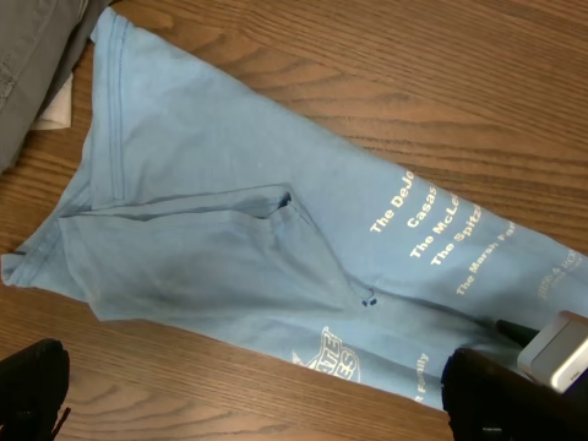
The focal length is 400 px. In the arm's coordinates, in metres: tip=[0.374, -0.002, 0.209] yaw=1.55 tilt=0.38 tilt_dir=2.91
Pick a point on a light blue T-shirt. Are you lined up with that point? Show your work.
Light blue T-shirt: pixel (234, 230)
Where the gripper would land: (234, 243)
Gap right in the image ≈ 0.000 m
Gap up in the image ≈ 0.010 m
Image right, in the arm's axes = (cos(yaw), sin(yaw)) = (cos(1.55), sin(1.55)) = (0.021, 1.000)
Image up, in the arm's axes = (-sin(yaw), cos(yaw)) = (-1.000, 0.021)
Move = gap right · image right + gap up · image up = 0.000 · (0.021, 1.000) + 0.010 · (-1.000, 0.021) = (-0.010, 0.000) m
New position = tip + move = (0.374, -0.002) + (-0.010, 0.000) = (0.364, -0.002) m
Distance to move = √((-0.010)² + 0.000²) = 0.010 m
Lined up (within 0.02 m)? 0.010 < 0.02, so yes
